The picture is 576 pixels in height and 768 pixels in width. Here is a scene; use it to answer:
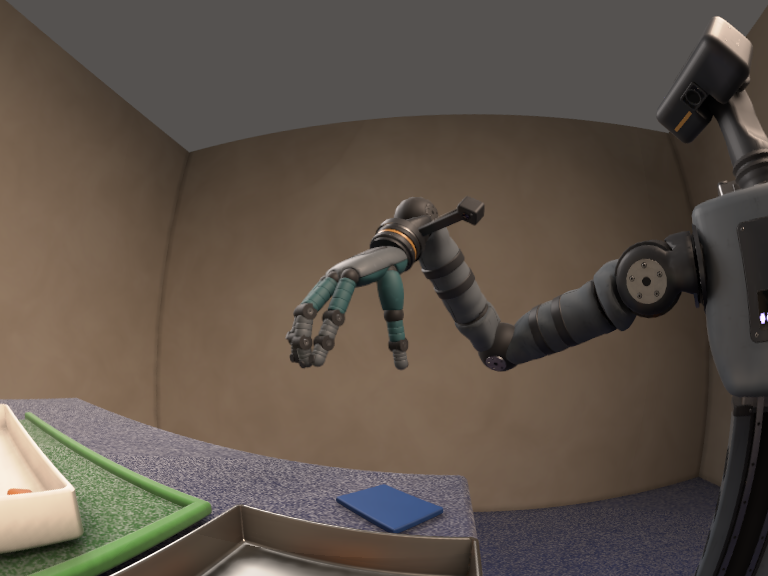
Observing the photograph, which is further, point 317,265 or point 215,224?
point 215,224

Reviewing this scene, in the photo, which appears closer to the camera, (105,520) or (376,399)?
(105,520)

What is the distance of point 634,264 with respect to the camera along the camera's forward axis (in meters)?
0.326

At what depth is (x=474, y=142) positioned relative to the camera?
6.661 ft

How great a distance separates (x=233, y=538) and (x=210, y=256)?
227.6cm

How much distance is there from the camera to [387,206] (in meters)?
2.045

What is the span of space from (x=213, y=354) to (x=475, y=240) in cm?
181.9

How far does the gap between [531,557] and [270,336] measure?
73.51 inches

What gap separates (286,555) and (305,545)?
0.086 ft

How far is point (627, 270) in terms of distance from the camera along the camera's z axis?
33.6 centimetres

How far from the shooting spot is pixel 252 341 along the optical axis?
2038mm

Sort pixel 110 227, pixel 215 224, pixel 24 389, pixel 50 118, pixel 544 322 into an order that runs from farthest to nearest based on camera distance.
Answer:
pixel 215 224, pixel 110 227, pixel 50 118, pixel 24 389, pixel 544 322

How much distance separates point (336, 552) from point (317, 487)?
8.58 inches

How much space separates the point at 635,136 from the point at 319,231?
7.721ft

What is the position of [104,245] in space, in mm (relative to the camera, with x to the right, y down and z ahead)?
(-1791, -272, 1681)

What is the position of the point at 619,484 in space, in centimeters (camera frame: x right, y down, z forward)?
(142.6, 119.0, 149.6)

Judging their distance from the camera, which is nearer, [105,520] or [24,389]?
[105,520]

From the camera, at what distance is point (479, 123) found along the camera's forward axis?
6.726ft

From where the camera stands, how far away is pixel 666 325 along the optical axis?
161.6 centimetres

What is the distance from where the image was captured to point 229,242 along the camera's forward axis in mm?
2199

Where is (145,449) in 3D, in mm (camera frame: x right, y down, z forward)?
(-447, 303, 485)

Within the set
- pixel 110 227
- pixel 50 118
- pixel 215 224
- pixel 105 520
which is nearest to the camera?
pixel 105 520

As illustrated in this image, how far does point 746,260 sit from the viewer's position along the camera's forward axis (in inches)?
8.20
